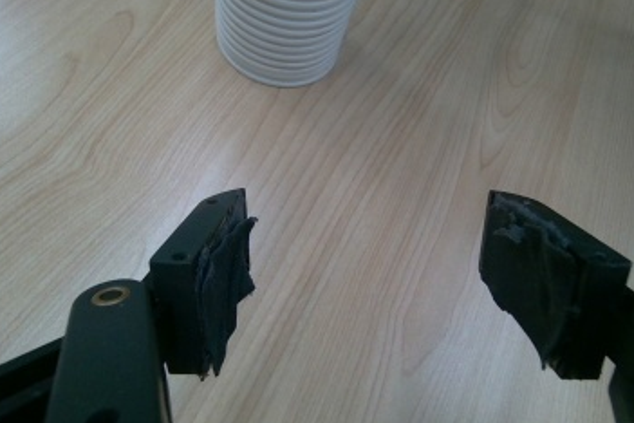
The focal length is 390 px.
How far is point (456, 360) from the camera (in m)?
0.181
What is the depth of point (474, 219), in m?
0.214
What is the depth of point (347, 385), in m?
0.167
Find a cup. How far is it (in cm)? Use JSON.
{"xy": [280, 31], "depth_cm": 18.7}
